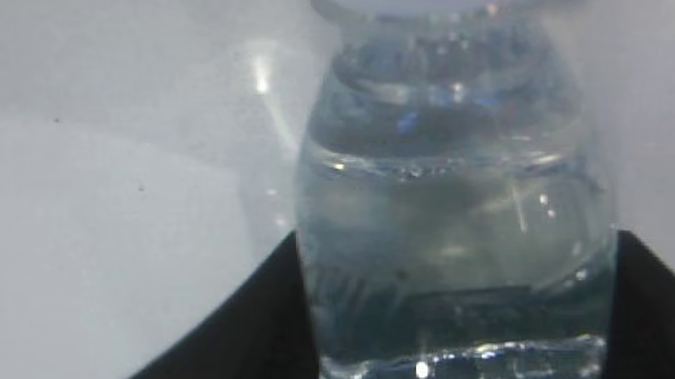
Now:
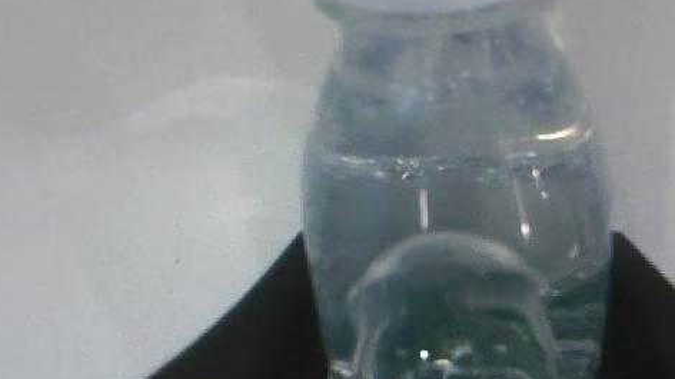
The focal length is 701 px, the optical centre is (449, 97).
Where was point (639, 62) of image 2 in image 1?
out of view
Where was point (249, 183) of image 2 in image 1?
[139, 14]
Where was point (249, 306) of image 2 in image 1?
on the gripper
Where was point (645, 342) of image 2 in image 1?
on the gripper
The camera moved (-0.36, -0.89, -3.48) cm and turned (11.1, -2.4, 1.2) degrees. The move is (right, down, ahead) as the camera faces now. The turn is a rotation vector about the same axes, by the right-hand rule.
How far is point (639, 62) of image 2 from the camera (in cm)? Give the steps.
In image 1: out of view, so can't triangulate
Estimated depth: about 15.2 cm
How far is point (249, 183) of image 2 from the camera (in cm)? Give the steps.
In image 1: (139, 14)
Lens distortion: small
Corrected for the turn = (139, 14) rotated by (-11.1, 2.4, -1.2) degrees = (174, 157)
Disparity in x = 174 - 249 = -75 px
Pixels from centre = 174 - 449 = -275 px
Depth = (focal length * move right - pixels from centre * move ahead) / disparity = (701 * (-0.36) - (-275) * (-3.48)) / (-75) = (-252.36 - 957) / (-75) = -1209.36 / (-75) = 16.1 cm
